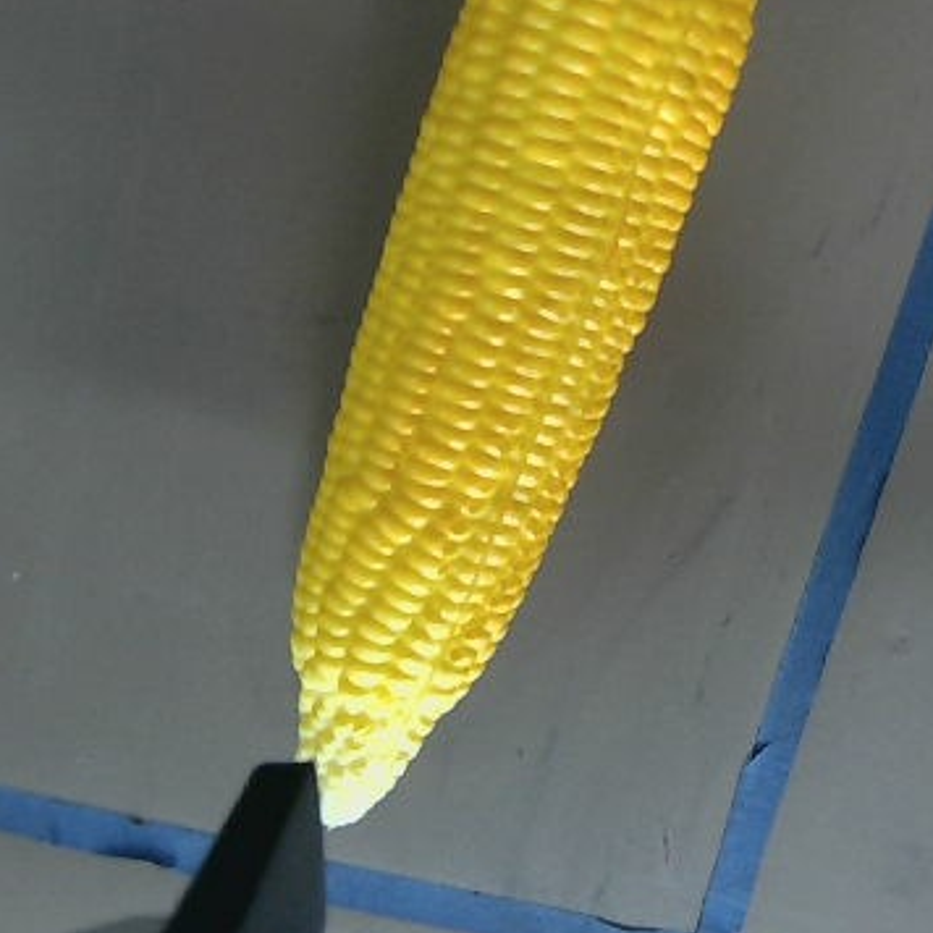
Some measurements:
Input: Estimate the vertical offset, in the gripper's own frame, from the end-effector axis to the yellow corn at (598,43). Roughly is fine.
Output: Up 4 inches
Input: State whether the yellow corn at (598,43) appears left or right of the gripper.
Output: Left
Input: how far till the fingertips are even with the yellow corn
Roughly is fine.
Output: 2 inches
